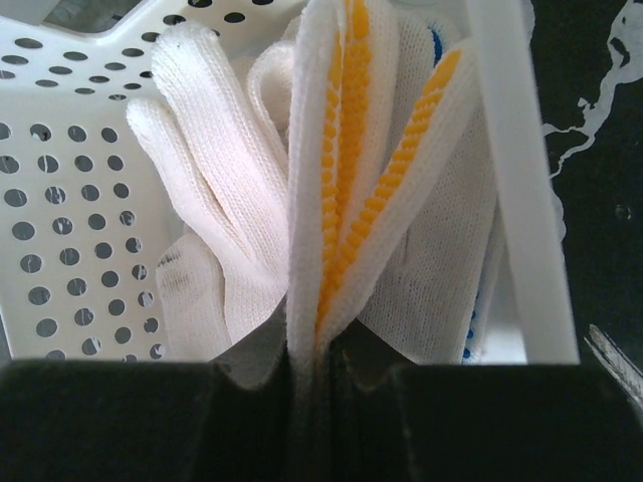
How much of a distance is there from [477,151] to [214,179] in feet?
0.268

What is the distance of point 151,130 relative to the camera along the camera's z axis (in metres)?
0.131

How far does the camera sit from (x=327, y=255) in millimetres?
97

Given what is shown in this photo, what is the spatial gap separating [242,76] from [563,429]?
0.391 feet

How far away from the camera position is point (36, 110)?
7.11 inches

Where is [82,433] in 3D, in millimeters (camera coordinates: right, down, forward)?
(-18, 14, 30)

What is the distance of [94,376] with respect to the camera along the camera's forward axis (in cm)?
3.3

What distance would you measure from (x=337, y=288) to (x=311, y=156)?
1.31 inches

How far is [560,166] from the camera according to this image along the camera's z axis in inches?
4.54

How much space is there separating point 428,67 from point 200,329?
0.137 metres

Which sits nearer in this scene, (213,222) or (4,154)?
(213,222)

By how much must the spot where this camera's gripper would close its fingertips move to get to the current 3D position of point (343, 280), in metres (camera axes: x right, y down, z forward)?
(0.008, -0.011, -0.050)

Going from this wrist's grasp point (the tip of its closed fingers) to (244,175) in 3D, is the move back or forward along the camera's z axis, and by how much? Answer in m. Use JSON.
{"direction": "back", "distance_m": 0.024}

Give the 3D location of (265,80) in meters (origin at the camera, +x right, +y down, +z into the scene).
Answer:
(-0.017, -0.049, 0.116)

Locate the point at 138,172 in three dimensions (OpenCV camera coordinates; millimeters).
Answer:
(-101, -40, 216)

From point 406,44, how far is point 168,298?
0.145m

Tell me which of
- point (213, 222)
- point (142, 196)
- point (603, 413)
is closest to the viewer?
point (603, 413)

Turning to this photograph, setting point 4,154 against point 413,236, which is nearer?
point 413,236

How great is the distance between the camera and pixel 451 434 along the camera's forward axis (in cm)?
3.0

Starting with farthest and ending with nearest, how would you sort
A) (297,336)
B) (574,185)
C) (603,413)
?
(574,185)
(297,336)
(603,413)

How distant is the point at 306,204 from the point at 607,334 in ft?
0.322

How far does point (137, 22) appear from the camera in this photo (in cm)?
14.1

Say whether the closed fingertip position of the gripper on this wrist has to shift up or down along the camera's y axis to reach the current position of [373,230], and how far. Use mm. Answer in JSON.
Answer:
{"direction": "up", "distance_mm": 23}

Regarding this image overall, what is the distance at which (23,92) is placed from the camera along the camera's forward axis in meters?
0.173

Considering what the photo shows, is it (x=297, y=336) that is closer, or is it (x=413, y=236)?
(x=297, y=336)

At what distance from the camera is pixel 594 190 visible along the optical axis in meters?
0.112

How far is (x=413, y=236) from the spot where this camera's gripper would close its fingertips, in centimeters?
4.8
